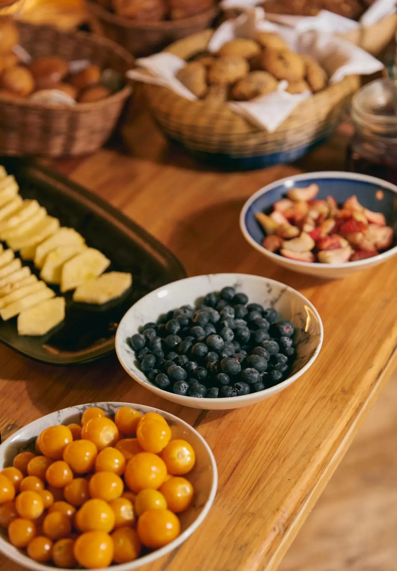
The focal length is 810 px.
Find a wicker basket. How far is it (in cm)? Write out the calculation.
Location: (235, 129)
Edge pixels: (151, 112), (333, 129)
Size in the image = sqrt((333 - 151)^2 + (129 - 112)^2) = 183 px
Physical size: about 19.2 cm
Distance from the camera = focal length * physical size / size in the image = 810 * 19.2 / 183 = 85.0 cm
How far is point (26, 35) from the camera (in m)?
0.99
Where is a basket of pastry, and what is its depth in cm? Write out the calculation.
Location: (252, 91)
Edge pixels: (148, 99), (381, 67)
Size in the image = sqrt((381 - 148)^2 + (99 - 67)^2) = 235 px
Physical size: about 25.1 cm
Distance from the camera = focal length * physical size / size in the image = 810 * 25.1 / 235 = 86.5 cm
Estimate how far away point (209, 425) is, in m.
0.67
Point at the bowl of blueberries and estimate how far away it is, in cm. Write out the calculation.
Location: (220, 340)
Edge pixels: (117, 347), (323, 332)
Size in the image = sqrt((323 - 117)^2 + (347 - 332)^2) = 207 px
Physical size: about 17.1 cm
Distance from the camera = focal length * physical size / size in the image = 810 * 17.1 / 207 = 66.9 cm
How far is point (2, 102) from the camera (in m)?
0.86
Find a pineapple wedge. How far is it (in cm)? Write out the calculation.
Location: (103, 288)
Edge pixels: (73, 298), (132, 278)
Size in the image = sqrt((132 - 73)^2 + (298 - 278)^2) = 62 px
Physical size: about 5.8 cm
Distance from the camera = focal length * physical size / size in the image = 810 * 5.8 / 62 = 75.8 cm
